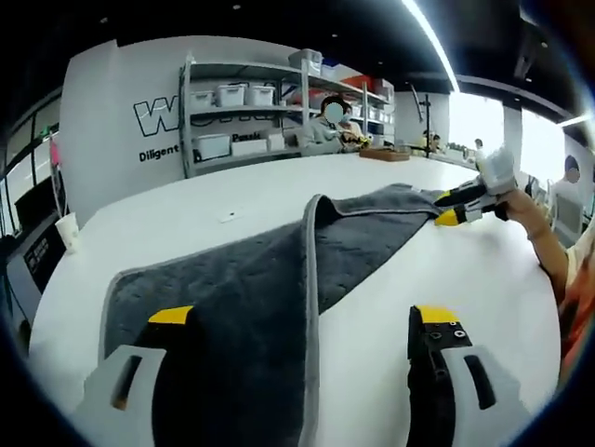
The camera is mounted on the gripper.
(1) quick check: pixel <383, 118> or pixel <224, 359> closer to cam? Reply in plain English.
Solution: pixel <224, 359>
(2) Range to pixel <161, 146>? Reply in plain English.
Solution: 1795mm from the camera.
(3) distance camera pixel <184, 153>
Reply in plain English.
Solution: Roughly 1998mm from the viewpoint.
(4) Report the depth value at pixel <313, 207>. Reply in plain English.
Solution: Roughly 234mm from the viewpoint.
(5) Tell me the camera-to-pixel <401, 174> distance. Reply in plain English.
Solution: 725mm.
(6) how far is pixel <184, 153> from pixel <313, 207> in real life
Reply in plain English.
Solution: About 2428mm apart.
